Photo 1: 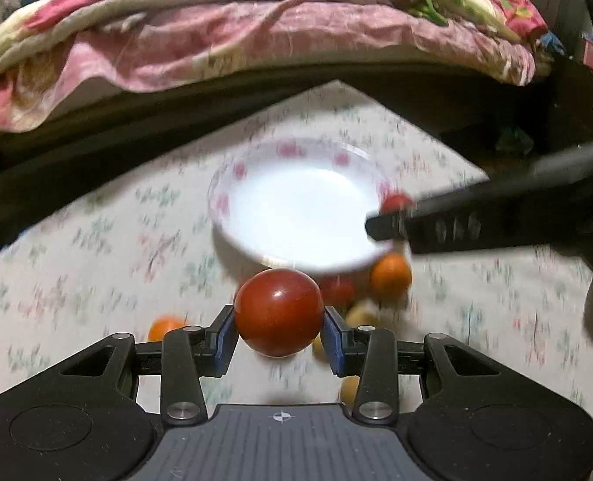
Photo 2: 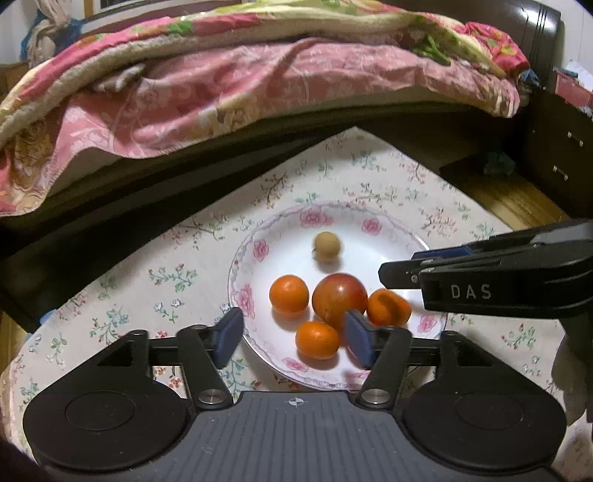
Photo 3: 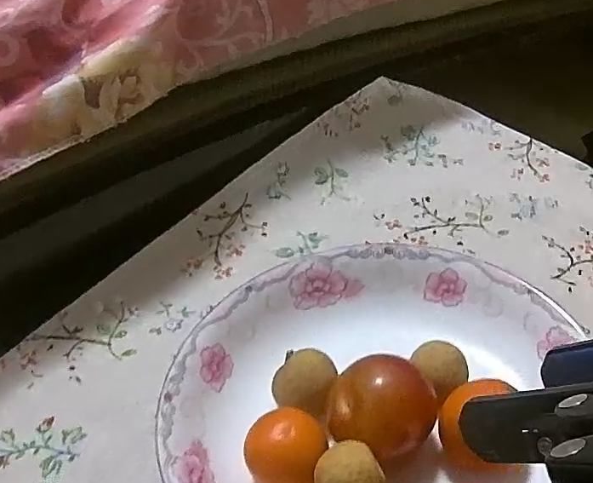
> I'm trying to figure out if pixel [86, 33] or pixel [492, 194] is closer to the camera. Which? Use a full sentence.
Between pixel [86, 33] and pixel [492, 194], the one that comes first in depth is pixel [86, 33].
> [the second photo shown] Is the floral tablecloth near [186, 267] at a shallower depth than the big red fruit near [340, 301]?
nope
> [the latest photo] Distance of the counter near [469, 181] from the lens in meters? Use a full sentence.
The range from the camera to the counter near [469, 181] is 0.400 metres.
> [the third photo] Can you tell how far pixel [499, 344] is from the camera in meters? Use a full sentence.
By my estimate, pixel [499, 344] is 0.278 metres from the camera.
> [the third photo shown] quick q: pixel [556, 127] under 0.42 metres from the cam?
nope
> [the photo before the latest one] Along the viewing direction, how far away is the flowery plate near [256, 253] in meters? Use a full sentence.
The z-distance from the camera to the flowery plate near [256, 253] is 0.246 metres.
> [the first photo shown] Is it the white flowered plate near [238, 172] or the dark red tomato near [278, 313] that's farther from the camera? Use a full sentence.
Between the dark red tomato near [278, 313] and the white flowered plate near [238, 172], the one that lies farther from the camera is the white flowered plate.
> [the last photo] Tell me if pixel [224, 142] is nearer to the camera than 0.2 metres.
nope
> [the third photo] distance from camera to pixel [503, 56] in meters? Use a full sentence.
From the lens, pixel [503, 56] is about 0.530 metres away.
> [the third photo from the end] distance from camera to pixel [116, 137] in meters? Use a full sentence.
The camera sees pixel [116, 137] at a depth of 0.339 metres.
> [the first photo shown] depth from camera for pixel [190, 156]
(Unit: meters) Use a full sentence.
The distance between the camera and pixel [190, 156] comes out to 0.373 metres.
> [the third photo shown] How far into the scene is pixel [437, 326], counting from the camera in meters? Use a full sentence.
Pixel [437, 326] sits 0.292 metres from the camera.
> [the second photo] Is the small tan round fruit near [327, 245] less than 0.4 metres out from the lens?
yep
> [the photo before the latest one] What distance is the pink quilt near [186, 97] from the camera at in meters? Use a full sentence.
Relative to the camera, the pink quilt near [186, 97] sits at a depth of 0.241 metres.
